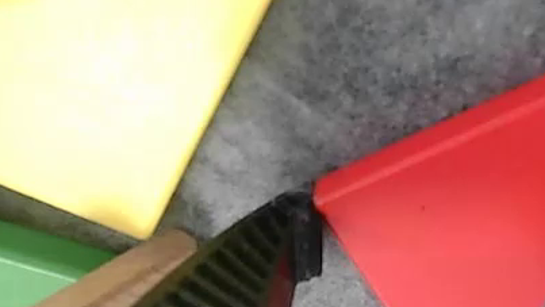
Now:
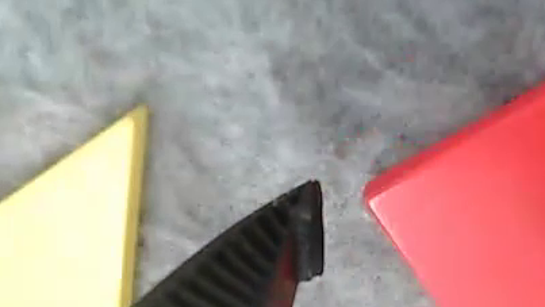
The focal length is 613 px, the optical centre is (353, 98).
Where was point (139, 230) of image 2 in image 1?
[240, 65]
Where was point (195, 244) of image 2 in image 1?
[304, 100]
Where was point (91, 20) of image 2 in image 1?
out of view
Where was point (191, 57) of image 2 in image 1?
out of view
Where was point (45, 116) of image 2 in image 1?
out of view
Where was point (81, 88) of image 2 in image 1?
out of view
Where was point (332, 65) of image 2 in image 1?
out of view
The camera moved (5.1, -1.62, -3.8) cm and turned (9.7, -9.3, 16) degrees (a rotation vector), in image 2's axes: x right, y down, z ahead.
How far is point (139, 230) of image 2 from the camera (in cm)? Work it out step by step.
Match in image 1: (240, 65)
Lens distortion: small
Corrected for the turn = (240, 65) rotated by (-9.7, 9.3, -16) degrees = (349, 186)
Shift in x = 349 - 139 = 210 px
Pixels from centre = 349 - 353 = -4 px
Depth = (focal length * move right - pixels from centre * move ahead) / shift = (613 * 5.1 - (-4) * (-3.8)) / 210 = (3126.3 - 15.2) / 210 = 3111.1 / 210 = 14.8 cm
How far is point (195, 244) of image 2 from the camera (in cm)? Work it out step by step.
Match in image 1: (304, 100)
Lens distortion: small
Corrected for the turn = (304, 100) rotated by (-9.7, 9.3, -16) degrees = (420, 203)
Shift in x = 420 - 195 = 225 px
Pixels from centre = 420 - 353 = 67 px
Depth = (focal length * move right - pixels from centre * move ahead) / shift = (613 * 5.1 - 67 * (-3.8)) / 225 = (3126.3 - (-254.6)) / 225 = 3380.9 / 225 = 15.0 cm
